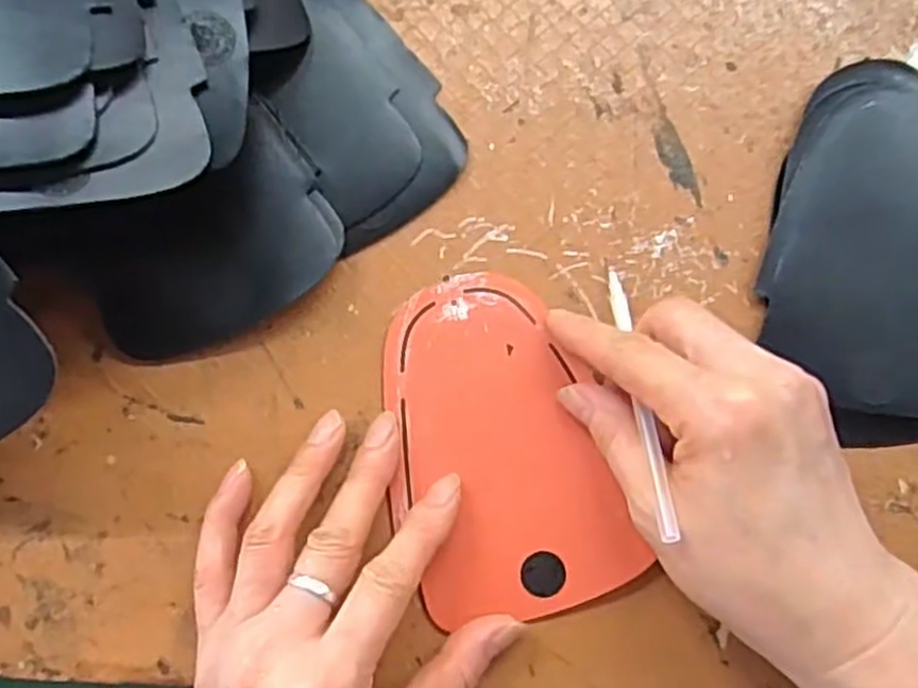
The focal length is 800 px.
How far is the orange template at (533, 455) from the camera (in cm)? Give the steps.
Endpoints: (428, 286), (554, 616)
Real size ≈ 13.8 cm
Size in pixels = √((554 - 428)² + (616 - 286)²) = 353 px
Distance = focal length · real size / size in pixels = 800 · 13.8 / 353 = 31.3 cm
